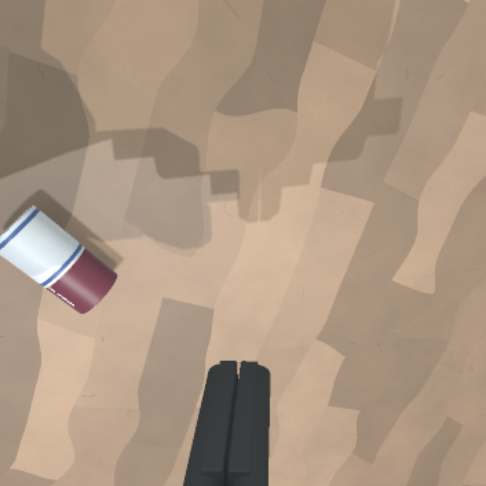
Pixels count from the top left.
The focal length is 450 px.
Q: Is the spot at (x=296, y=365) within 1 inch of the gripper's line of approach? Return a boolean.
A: false
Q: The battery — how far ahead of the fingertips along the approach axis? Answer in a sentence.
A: To be level with the battery, the gripper must still advance 2.7 inches.
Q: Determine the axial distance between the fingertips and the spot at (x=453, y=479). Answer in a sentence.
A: The forward offset of the spot at (x=453, y=479) from the gripper's fingertips along the gripper's pointing direction is 5.9 inches.
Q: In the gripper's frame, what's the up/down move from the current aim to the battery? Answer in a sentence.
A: Viewed through the wrist-mounted camera, the battery is displaced vertically from the gripper's boresight by 0.6 inches up.
